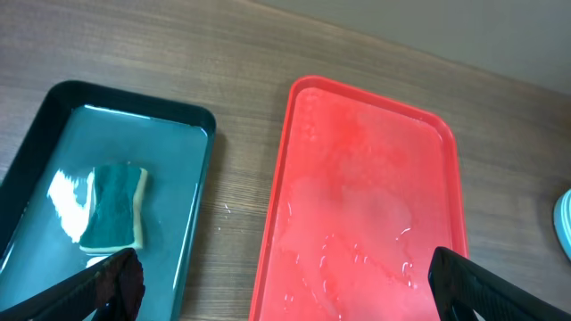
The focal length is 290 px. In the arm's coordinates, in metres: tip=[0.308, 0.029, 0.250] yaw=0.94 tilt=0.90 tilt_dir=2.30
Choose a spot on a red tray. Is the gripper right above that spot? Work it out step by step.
Red tray: at (366, 209)
Going straight down, the gripper lands at: (225, 280)
Offset right in the image ≈ 0.188 m
Offset up in the image ≈ 0.097 m
Image right, in the arm's axes = (cos(yaw), sin(yaw)) = (cos(0.94), sin(0.94)) = (0.590, 0.808)
Image up, in the arm's axes = (-sin(yaw), cos(yaw)) = (-0.808, 0.590)
Move = offset right · image right + offset up · image up = 0.188 · (0.590, 0.808) + 0.097 · (-0.808, 0.590) = (0.033, 0.209) m
Goal = tip + move = (0.308, 0.029) + (0.033, 0.209) = (0.341, 0.238) m
Length of the move = √(0.033² + 0.209²) = 0.212 m
Lined up (within 0.02 m)? 0.212 ≥ 0.02, so no
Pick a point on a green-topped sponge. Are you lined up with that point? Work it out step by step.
Green-topped sponge: at (113, 233)
Going straight down, the gripper lands at: (225, 280)
Offset right in the image ≈ -0.117 m
Offset up in the image ≈ 0.040 m
Image right, in the arm's axes = (cos(yaw), sin(yaw)) = (cos(0.94), sin(0.94)) = (0.590, 0.808)
Image up, in the arm's axes = (-sin(yaw), cos(yaw)) = (-0.808, 0.590)
Move = offset right · image right + offset up · image up = -0.117 · (0.590, 0.808) + 0.040 · (-0.808, 0.590) = (-0.101, -0.071) m
Goal = tip + move = (0.308, 0.029) + (-0.101, -0.071) = (0.207, -0.042) m
Length of the move = √((-0.101)² + (-0.071)²) = 0.123 m
Lined up (within 0.02 m)? 0.123 ≥ 0.02, so no
